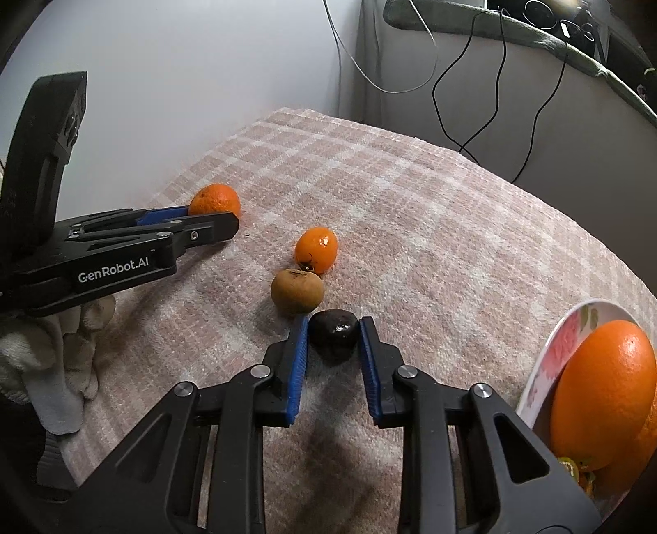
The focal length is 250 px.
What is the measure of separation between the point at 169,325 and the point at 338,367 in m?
0.106

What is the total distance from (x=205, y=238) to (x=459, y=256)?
158 millimetres

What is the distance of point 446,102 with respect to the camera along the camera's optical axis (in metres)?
0.377

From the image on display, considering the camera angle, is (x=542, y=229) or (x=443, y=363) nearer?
(x=443, y=363)

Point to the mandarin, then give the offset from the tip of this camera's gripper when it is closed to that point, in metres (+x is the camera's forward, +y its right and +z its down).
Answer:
(214, 200), offset (0.028, -0.080, -0.077)

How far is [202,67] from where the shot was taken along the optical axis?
20.6cm

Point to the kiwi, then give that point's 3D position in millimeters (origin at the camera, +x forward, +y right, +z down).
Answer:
(297, 291), at (124, -16, 16)

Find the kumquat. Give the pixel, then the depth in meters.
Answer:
[316,249], 0.140 meters

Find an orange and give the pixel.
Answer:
(604, 390)

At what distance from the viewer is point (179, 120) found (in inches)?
8.91

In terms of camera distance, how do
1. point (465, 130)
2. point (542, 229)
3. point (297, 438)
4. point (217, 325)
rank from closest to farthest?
point (297, 438) < point (217, 325) < point (542, 229) < point (465, 130)

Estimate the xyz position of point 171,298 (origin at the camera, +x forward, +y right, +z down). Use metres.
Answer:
(0.143, -0.105, 0.026)

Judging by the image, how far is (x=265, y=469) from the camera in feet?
0.278

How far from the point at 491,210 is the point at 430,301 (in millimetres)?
106

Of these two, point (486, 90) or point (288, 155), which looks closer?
point (288, 155)

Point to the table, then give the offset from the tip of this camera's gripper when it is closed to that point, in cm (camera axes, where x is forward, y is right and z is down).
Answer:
(431, 214), offset (4.2, 7.3, -6.9)

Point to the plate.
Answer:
(548, 362)

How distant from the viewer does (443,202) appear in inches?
7.04

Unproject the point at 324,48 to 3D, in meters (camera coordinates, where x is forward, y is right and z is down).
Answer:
(0.330, -0.010, -0.370)

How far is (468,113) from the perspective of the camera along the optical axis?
364 mm

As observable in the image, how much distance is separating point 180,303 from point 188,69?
10.28 inches

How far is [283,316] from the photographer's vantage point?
0.445ft

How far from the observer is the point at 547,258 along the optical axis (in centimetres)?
14.2
